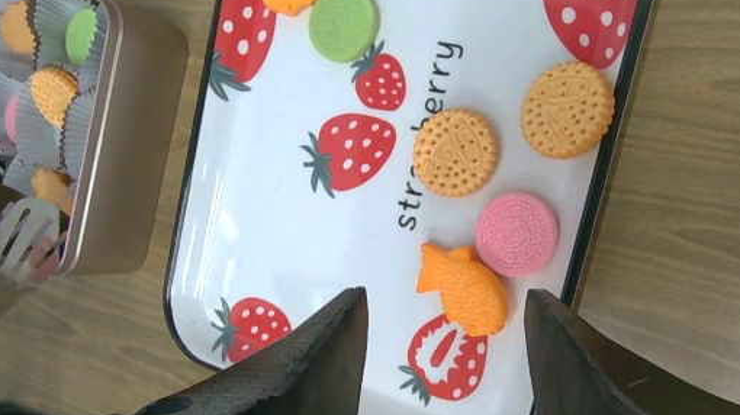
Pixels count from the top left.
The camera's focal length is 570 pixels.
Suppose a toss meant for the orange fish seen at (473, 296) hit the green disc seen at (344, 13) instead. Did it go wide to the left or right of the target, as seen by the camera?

Left

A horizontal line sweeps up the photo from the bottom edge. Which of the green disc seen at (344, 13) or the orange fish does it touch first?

The orange fish

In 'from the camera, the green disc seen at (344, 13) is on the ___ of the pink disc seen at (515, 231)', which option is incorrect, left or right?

Right

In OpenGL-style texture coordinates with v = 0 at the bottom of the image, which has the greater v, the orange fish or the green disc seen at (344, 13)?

The green disc

